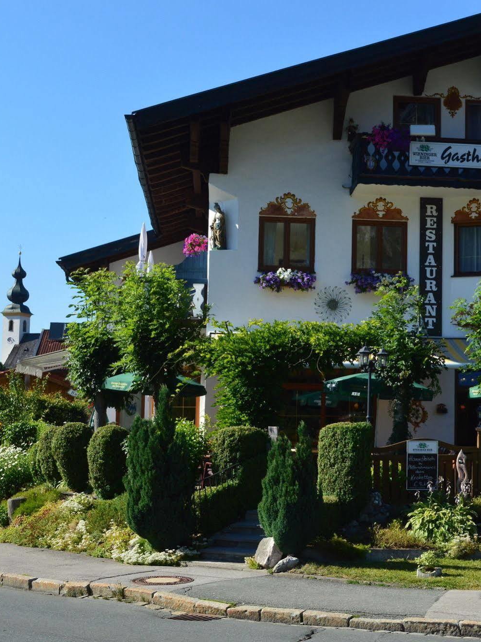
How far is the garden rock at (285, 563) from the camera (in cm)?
1328.9
